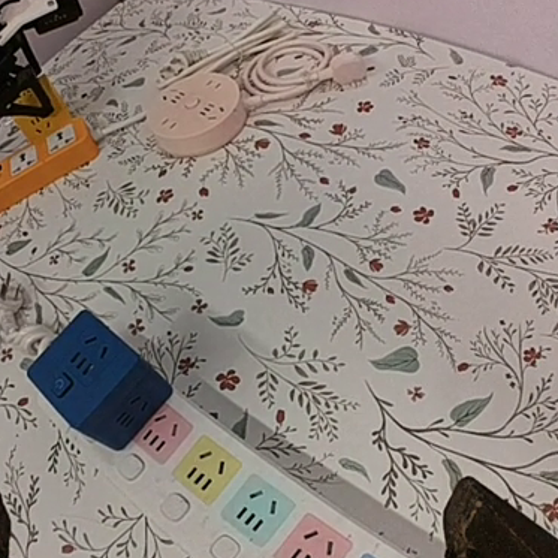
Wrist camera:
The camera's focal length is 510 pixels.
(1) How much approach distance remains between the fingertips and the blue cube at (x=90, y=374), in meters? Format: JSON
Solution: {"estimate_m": 0.173}
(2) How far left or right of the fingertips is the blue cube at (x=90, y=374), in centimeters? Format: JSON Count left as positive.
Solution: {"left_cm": 7.7}
